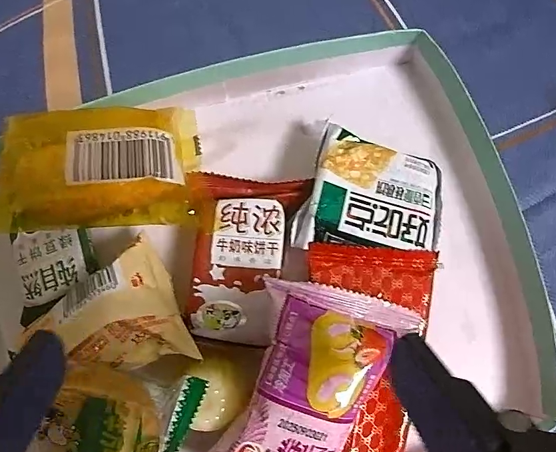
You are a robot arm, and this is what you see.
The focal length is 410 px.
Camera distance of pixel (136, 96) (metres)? 0.200
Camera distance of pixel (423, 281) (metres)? 0.171
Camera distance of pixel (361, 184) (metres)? 0.182
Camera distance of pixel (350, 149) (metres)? 0.186
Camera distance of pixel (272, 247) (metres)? 0.176
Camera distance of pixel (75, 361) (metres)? 0.140
